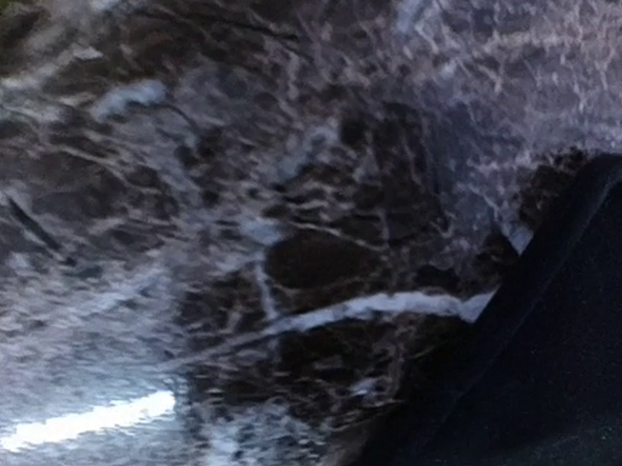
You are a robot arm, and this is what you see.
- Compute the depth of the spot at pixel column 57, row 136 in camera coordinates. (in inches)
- Around 3.3 in.
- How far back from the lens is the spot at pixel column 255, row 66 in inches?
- The spot at pixel column 255, row 66 sits about 3.3 in away.
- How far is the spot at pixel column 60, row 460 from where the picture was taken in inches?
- Roughly 4.0 in from the viewpoint.
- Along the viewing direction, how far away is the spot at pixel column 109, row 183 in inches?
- 3.4 in from the camera.
